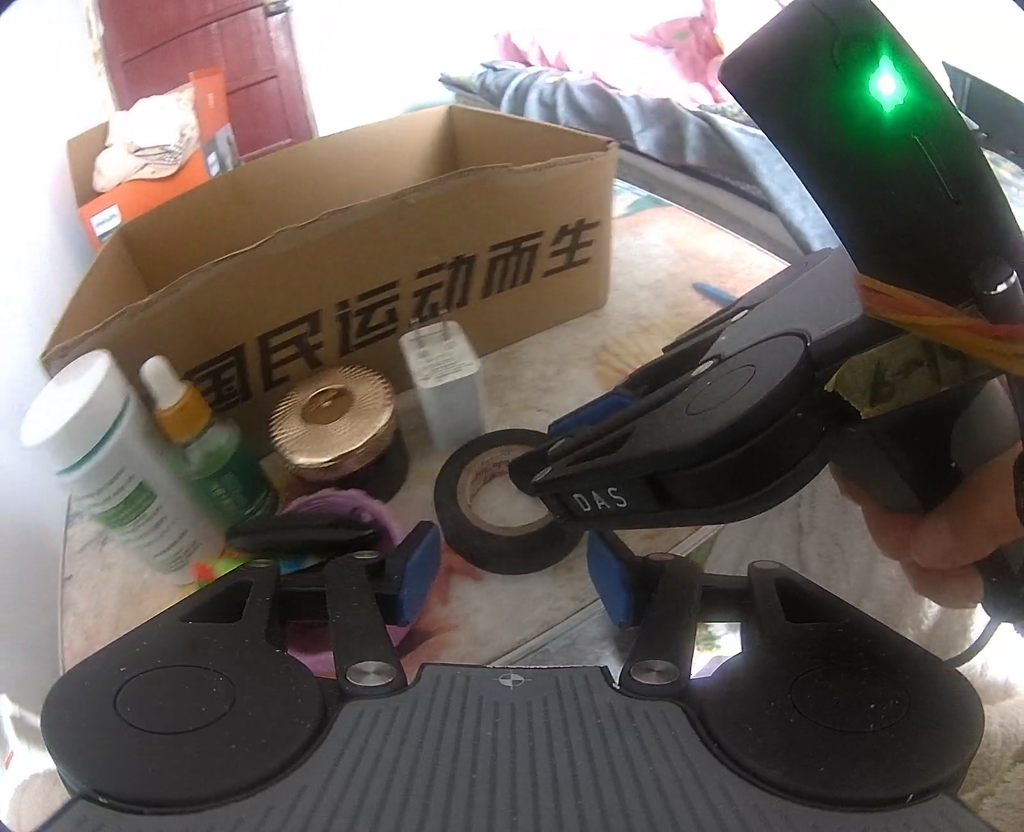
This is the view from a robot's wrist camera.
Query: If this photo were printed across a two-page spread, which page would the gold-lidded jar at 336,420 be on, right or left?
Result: Left
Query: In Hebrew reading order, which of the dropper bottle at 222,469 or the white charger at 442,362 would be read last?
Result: The dropper bottle
